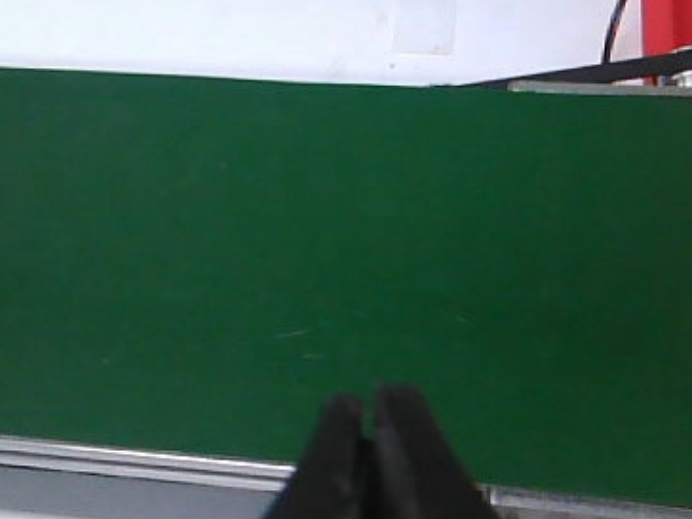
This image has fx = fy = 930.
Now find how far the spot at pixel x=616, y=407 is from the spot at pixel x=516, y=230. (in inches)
3 inches
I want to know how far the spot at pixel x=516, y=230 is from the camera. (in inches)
12 inches
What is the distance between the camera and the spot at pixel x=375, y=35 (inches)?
18 inches
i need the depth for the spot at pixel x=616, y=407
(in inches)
11 inches
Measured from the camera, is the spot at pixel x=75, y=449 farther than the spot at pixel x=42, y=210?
no
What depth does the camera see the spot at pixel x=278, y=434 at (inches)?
11 inches
